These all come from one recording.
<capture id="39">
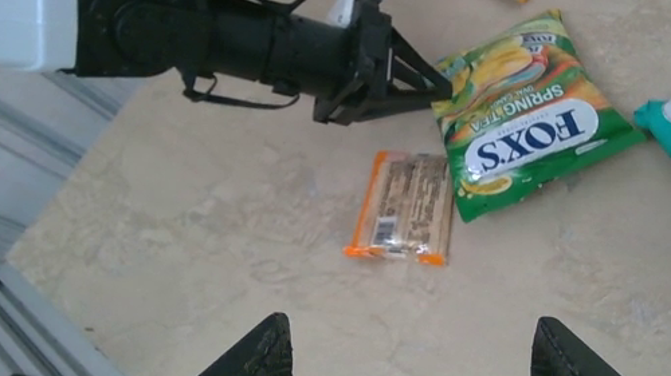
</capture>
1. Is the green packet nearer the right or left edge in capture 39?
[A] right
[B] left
A
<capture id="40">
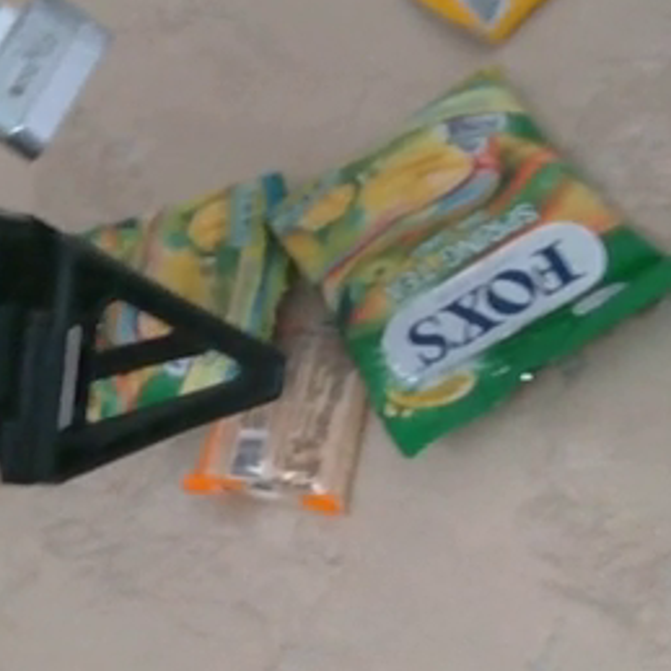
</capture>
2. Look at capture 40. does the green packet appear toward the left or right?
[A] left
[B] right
B
